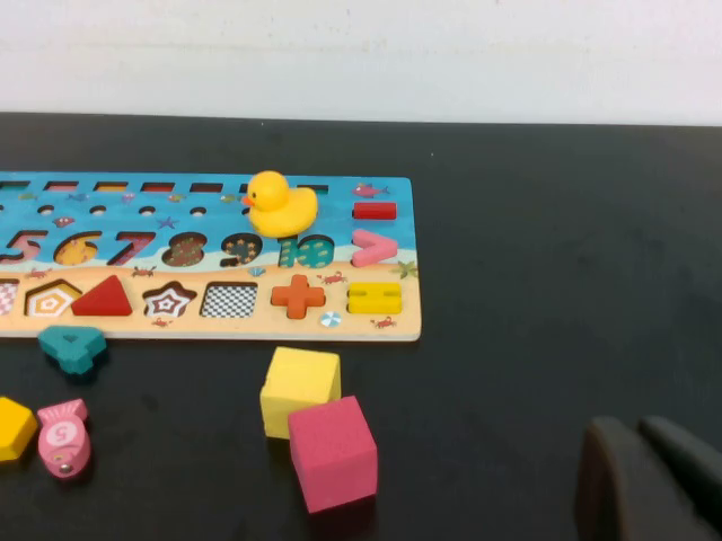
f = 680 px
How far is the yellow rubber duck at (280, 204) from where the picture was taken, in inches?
16.3
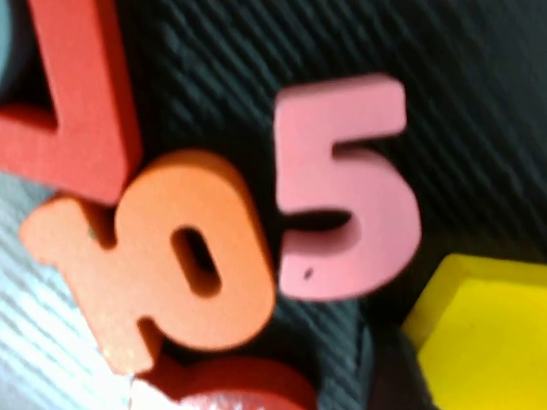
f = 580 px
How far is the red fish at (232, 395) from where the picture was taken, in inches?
4.3
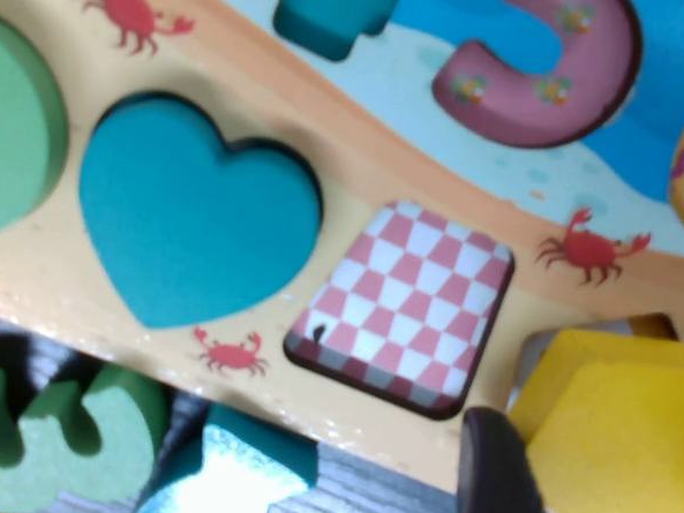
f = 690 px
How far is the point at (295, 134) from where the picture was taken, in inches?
4.3
